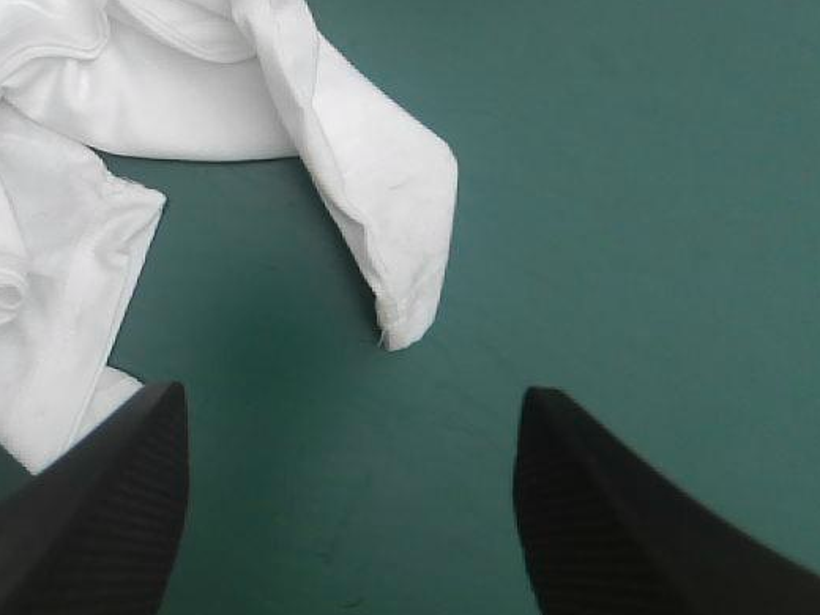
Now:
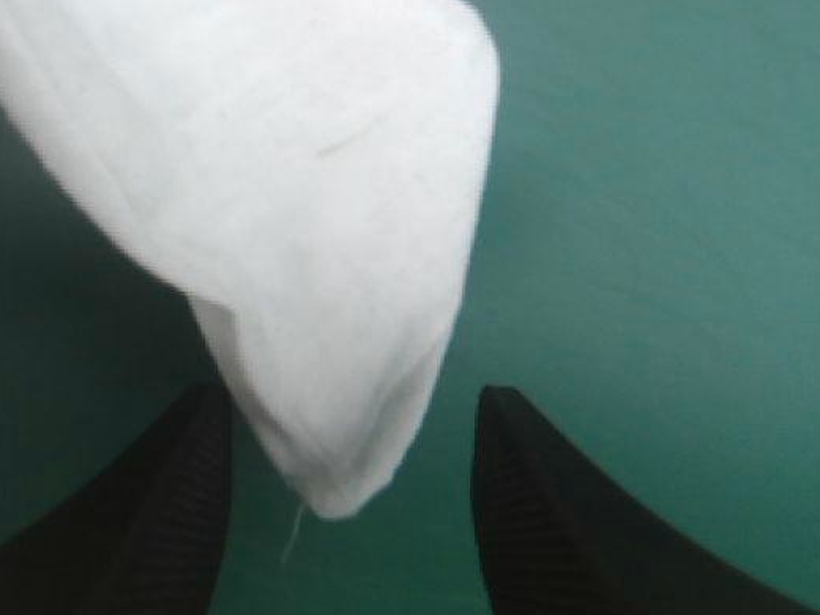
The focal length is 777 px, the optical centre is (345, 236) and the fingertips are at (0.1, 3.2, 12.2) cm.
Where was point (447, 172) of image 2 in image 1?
[439, 199]
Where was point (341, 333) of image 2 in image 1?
[400, 250]
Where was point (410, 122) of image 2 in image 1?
[423, 180]
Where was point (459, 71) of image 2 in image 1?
[442, 163]
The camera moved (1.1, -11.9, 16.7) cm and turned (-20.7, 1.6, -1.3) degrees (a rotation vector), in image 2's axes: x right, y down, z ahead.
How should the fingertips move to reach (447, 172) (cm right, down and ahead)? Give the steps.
Match in image 1: (439, 199)
Lens distortion: small
With the camera's turn undone = (439, 199) rotated by (20.7, -1.6, 1.3) degrees = (428, -98)
Shift in y = -98 - 172 = -270 px
Pixels from centre = -98 - 236 = -334 px
Depth = (focal length · move down - pixels from centre · move ahead) / shift = (777 · (-11.9) - (-334) · 16.7) / (-270) = (-9246.3 - (-5577.8)) / (-270) = -3668.5 / (-270) = 13.6 cm
Right of the camera = (x - centre x) · depth / focal length = (447 - 345) · 13.6 / 777 = 1.8 cm
Down from the camera = (y - centre y) · depth / focal length = (172 - 236) · 13.6 / 777 = -1.1 cm
Offset = (right, down, depth) - fingertips = (1.8, -1.1, 13.6) - (0.1, 3.2, 12.2) = (1.7, -4.3, 1.4) cm
Between the fingers? no
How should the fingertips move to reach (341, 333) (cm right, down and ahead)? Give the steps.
Match in image 1: (400, 250)
Lens distortion: small
With the camera's turn undone = (400, 250) rotated by (20.7, -1.6, 1.3) degrees = (384, -40)
Shift in y = -40 - 333 = -373 px
Pixels from centre = -40 - 236 = -276 px
Depth = (focal length · move down - pixels from centre · move ahead) / shift = (777 · (-11.9) - (-276) · 16.7) / (-373) = (-9246.3 - (-4609.2)) / (-373) = -4637.1 / (-373) = 12.4 cm
Right of the camera = (x - centre x) · depth / focal length = (341 - 345) · 12.4 / 777 = -0.1 cm
Down from the camera = (y - centre y) · depth / focal length = (333 - 236) · 12.4 / 777 = 1.5 cm
Offset = (right, down, depth) - fingertips = (-0.1, 1.5, 12.4) - (0.1, 3.2, 12.2) = (-0.2, -1.7, 0.2) cm
Between the fingers? maybe
